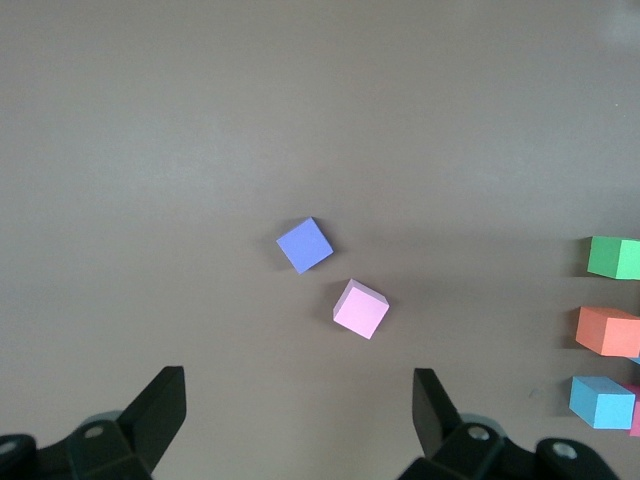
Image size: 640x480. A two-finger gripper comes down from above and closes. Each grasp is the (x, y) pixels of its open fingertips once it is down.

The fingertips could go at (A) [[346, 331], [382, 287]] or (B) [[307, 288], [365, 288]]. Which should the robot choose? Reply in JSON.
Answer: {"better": "A", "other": "finger_hits_object"}

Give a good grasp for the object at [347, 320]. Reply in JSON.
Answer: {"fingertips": [[346, 330], [372, 282]]}

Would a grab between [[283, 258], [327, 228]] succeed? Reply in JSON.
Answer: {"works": true}

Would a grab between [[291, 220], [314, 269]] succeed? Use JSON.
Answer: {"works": true}

